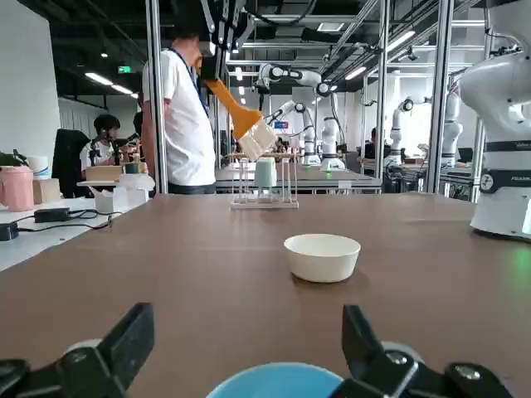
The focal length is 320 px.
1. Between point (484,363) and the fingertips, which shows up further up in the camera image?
In the camera image, the fingertips appear further up.
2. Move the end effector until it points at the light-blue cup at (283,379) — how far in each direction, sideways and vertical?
Correction is 1.6 cm to the right and 3.8 cm down.
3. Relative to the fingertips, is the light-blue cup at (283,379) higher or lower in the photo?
In the photo, the light-blue cup at (283,379) appears lower than the fingertips.
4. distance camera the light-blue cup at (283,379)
Looks like 16.0 cm.
